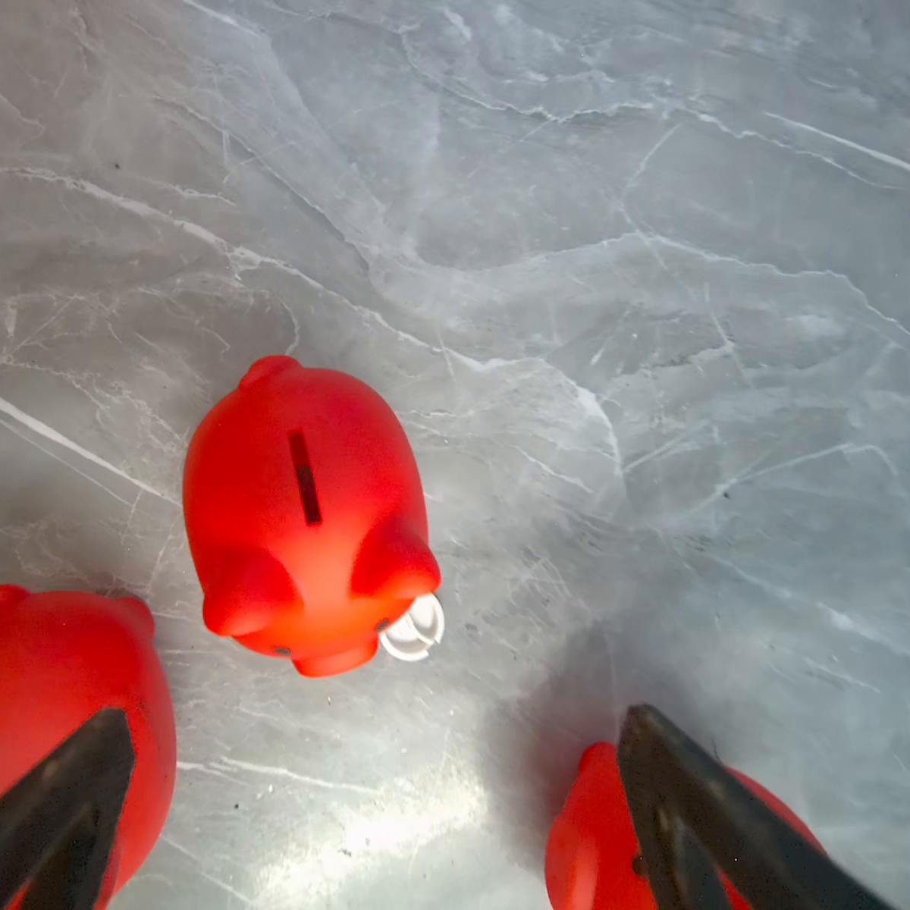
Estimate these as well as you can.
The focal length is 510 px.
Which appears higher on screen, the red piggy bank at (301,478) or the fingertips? The red piggy bank at (301,478)
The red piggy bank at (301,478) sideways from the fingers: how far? Left by 1.1 in
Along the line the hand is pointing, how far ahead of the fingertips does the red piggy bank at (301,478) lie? 3.6 in
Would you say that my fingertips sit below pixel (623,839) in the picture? No
